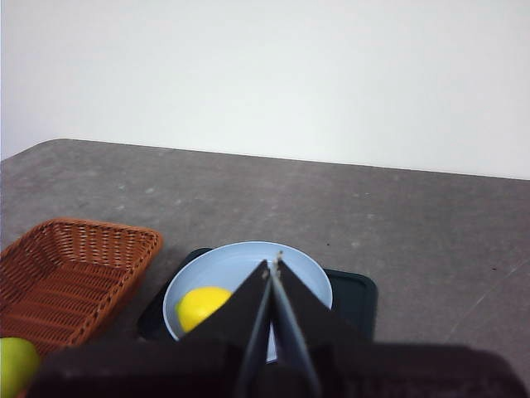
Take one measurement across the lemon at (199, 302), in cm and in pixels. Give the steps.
Real size ≈ 5.3 cm
Opposite edges: (179, 319), (219, 287)
Size in pixels = √((219 - 179)² + (319 - 287)²) = 51 px
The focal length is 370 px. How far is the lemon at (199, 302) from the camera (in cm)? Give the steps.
Depth = focal length · real size / size in pixels = 370 · 5.3 / 51 = 38.5 cm
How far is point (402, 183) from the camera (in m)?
0.724
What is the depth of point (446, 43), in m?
0.649
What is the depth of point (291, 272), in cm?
11.8
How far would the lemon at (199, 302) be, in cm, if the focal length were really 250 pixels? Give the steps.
Depth = focal length · real size / size in pixels = 250 · 5.3 / 51 = 26.0 cm
